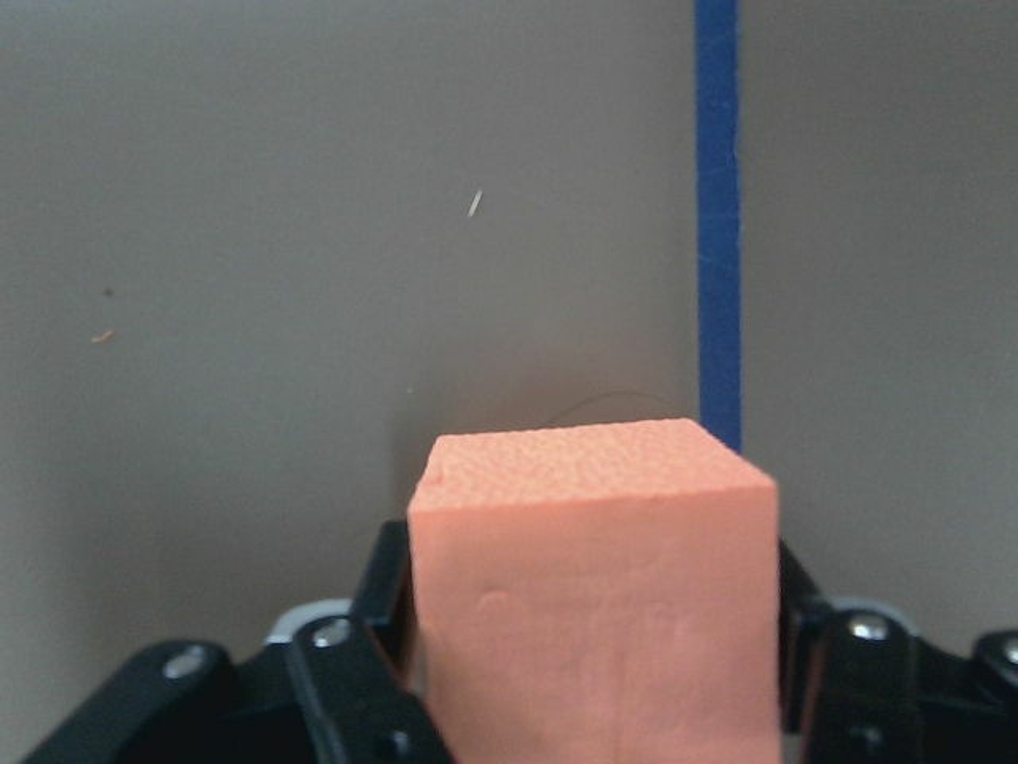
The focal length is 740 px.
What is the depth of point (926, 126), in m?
0.17
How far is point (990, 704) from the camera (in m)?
0.09
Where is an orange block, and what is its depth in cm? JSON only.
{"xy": [595, 564], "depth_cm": 11.3}
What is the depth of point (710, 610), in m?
0.11
